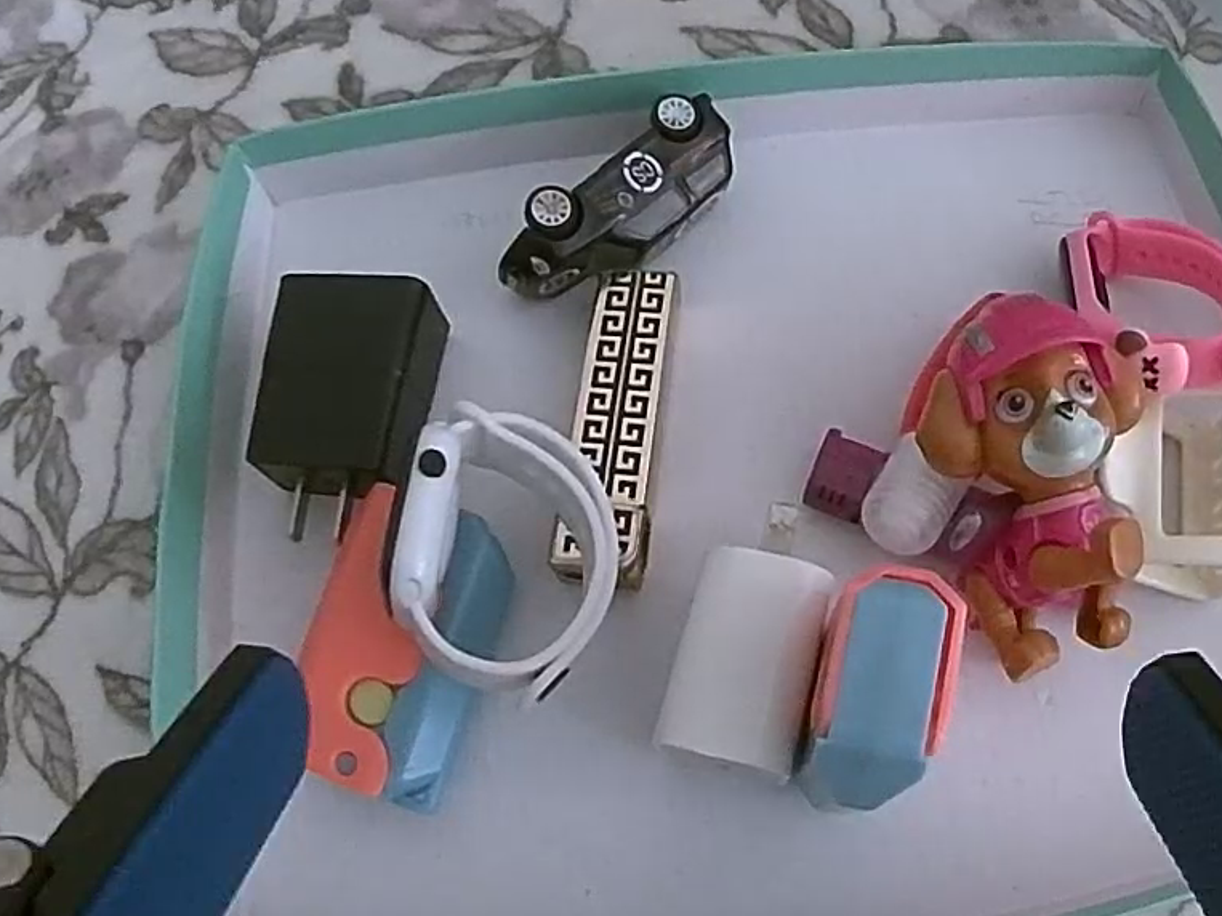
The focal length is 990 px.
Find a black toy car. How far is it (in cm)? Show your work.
Location: (606, 224)
Opposite edges: (506, 284), (726, 126)
Size in the image = √((726 − 506)² + (284 − 126)²) = 271 px
Actual size ≈ 7.2 cm
Distance from the camera = focal length × actual size / size in the image = 990 × 7.2 / 271 = 26.3 cm
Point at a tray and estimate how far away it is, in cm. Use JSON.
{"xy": [588, 867], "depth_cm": 20.0}
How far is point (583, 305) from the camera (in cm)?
26.6
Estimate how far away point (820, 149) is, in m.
0.29
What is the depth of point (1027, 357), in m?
0.19
